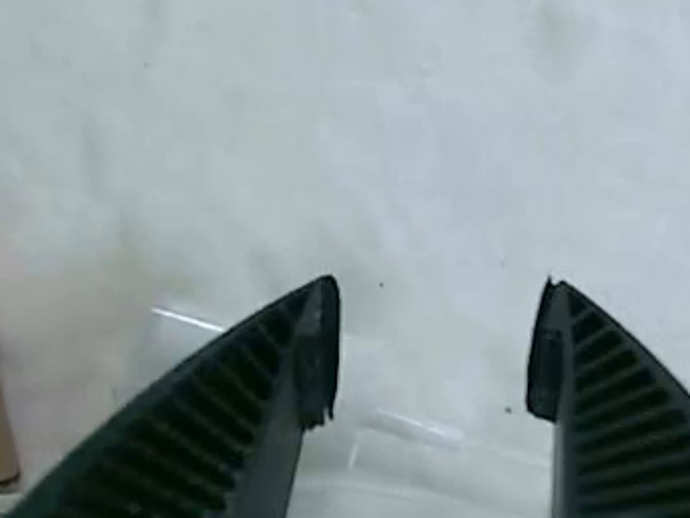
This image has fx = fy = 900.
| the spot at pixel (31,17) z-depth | 19 centimetres |
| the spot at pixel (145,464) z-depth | 10 centimetres |
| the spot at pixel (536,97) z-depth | 18 centimetres |
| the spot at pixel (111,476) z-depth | 10 centimetres |
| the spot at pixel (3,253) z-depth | 19 centimetres |
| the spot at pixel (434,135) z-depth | 18 centimetres |
